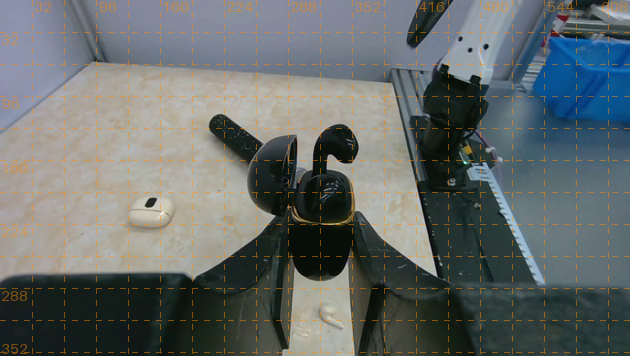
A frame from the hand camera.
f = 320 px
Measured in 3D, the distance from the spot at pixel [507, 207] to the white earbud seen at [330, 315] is 320 mm.
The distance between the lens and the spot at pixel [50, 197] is 451 mm.
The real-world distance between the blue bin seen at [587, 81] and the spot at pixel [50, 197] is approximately 932 mm.
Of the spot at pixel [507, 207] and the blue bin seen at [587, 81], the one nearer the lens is the spot at pixel [507, 207].
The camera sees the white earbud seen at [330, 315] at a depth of 355 mm.
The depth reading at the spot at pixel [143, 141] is 550 mm.
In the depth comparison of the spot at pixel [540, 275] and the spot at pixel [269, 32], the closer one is the spot at pixel [540, 275].
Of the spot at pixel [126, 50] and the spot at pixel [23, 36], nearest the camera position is the spot at pixel [23, 36].
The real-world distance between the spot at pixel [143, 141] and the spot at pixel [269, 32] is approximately 388 mm.
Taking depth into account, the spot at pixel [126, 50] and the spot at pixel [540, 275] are 957 mm apart.
